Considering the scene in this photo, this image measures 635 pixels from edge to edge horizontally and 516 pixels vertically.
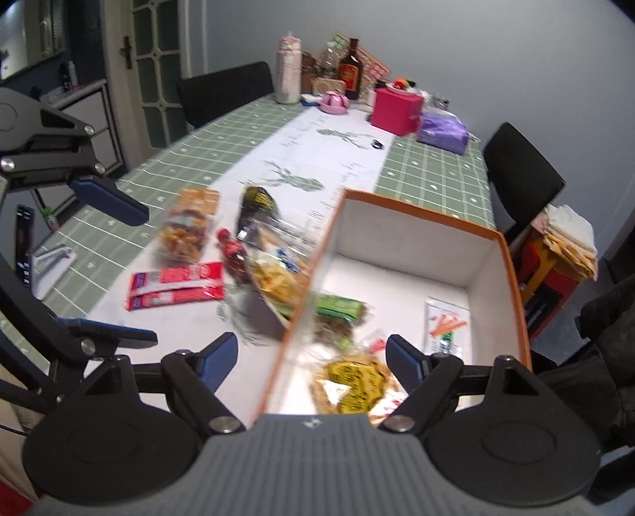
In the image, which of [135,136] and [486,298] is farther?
[135,136]

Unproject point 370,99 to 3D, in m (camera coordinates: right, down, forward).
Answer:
(0.208, -0.611, 0.947)

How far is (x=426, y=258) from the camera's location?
1.253 ft

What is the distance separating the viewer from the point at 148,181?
538 mm

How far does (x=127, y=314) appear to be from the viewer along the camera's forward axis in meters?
0.330

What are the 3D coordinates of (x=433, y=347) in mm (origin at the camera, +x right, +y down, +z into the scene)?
(145, 96, 331)

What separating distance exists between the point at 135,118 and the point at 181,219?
6.238ft

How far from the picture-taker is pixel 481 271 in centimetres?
35.7

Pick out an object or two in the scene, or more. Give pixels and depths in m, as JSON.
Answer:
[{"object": "chips pack", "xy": [185, 231], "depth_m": 0.368}, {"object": "pink box", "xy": [397, 109], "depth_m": 0.728}, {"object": "pink tumbler", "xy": [288, 72], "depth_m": 0.804}, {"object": "dark pack", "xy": [256, 204], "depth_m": 0.438}, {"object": "purple tissue pack", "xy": [441, 130], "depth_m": 0.715}]

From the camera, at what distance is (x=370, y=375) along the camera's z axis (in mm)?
270

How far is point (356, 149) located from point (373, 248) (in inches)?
15.17

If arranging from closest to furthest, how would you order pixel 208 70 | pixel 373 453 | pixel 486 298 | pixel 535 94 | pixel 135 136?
pixel 373 453 → pixel 486 298 → pixel 535 94 → pixel 208 70 → pixel 135 136

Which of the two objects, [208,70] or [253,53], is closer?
[253,53]

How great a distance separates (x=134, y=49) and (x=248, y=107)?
1.302 metres

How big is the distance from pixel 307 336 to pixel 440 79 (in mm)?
1029

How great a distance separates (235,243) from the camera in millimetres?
388

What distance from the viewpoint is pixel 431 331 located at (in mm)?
348

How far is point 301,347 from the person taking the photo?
0.313 metres
